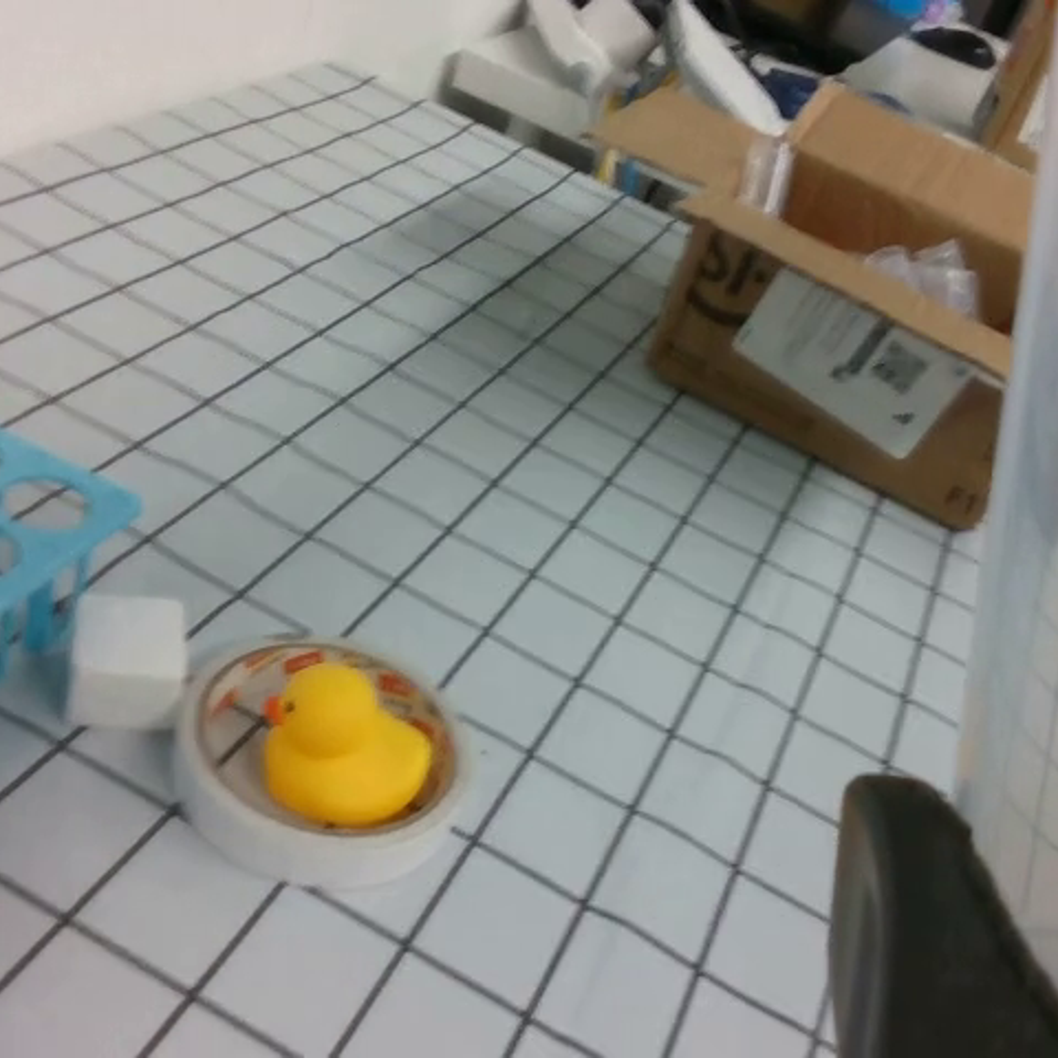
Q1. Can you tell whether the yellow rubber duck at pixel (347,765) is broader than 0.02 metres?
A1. Yes

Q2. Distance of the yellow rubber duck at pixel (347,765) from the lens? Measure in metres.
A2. Approx. 0.406 metres

